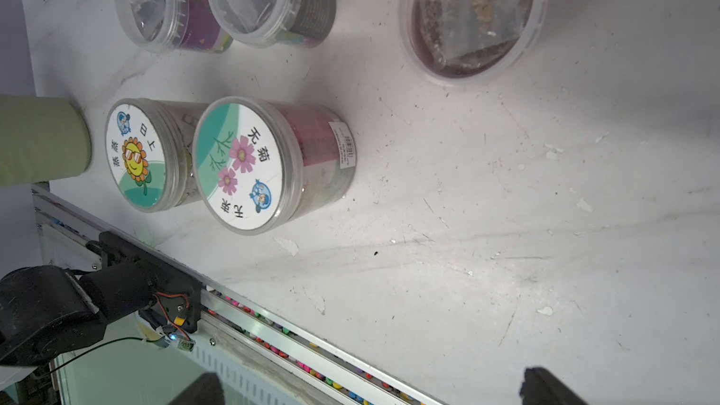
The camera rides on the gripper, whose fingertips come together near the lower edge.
**Question:** To center the blossom-lidded jar @ x=241, y=164 on the gripper's axis, what sideways and vertical motion is required?
A. right by 8.3 cm; up by 2.0 cm
B. left by 8.3 cm; up by 2.0 cm
**Answer:** B

**Question:** Estimate how far from the lens the sunflower-lidded jar @ x=137, y=154 is.
A. 24.8 cm
B. 223.5 cm
C. 51.6 cm
D. 107.5 cm
**Answer:** A

**Question:** The sunflower-lidded jar @ x=137, y=154 is the target. How far do I shift sideways and vertically to align?
A. right by 18.3 cm; up by 1.0 cm
B. left by 18.3 cm; up by 1.0 cm
**Answer:** B

**Question:** Suppose you drive the end effector forward by 20 cm. Would you still come up short of the blossom-lidded jar @ x=241, y=164?
A. No
B. Yes
**Answer:** A

